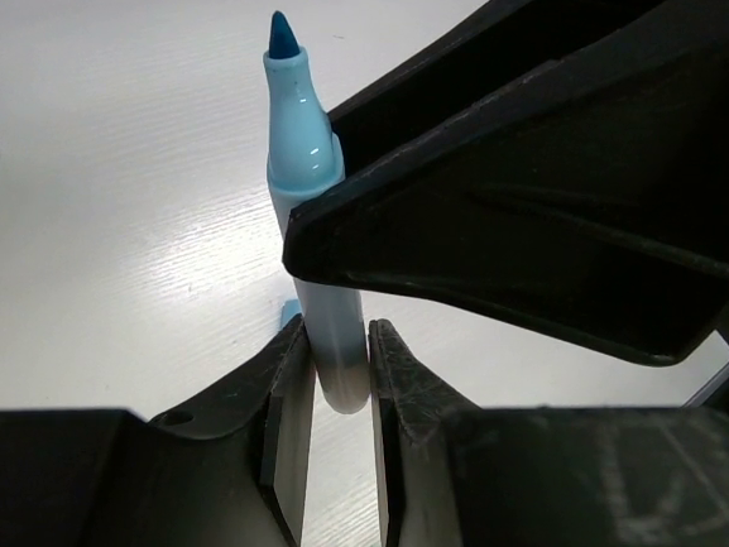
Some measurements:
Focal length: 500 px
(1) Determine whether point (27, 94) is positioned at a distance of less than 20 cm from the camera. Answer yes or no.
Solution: no
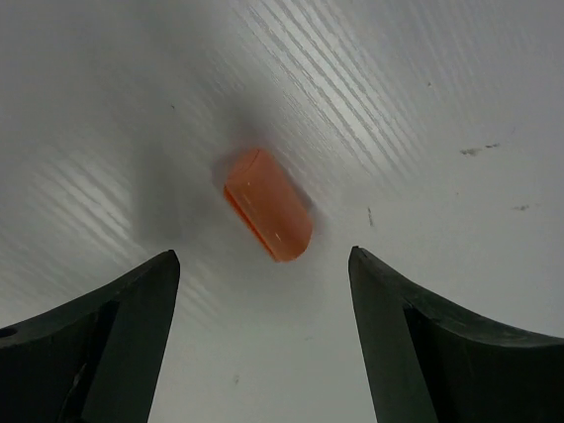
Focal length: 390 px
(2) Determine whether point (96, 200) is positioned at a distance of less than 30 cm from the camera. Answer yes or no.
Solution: yes
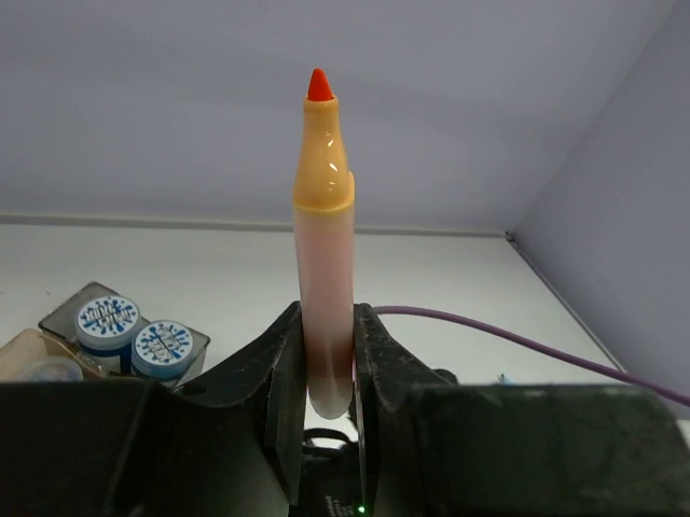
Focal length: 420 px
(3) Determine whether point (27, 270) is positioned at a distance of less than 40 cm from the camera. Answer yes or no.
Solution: no
